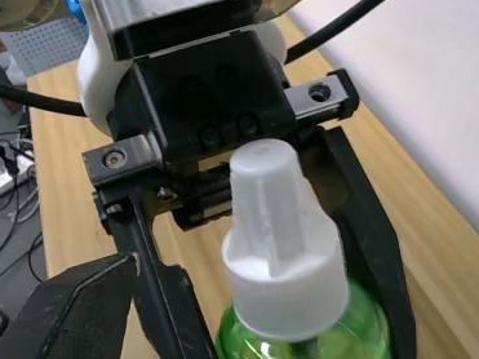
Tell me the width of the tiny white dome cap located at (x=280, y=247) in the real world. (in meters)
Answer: 0.025
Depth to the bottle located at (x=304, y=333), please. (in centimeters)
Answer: 10.6
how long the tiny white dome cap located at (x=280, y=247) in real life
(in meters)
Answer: 0.042
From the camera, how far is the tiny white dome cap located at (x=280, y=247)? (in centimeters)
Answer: 9.9
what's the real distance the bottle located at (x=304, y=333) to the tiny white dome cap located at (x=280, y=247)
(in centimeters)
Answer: 2.0
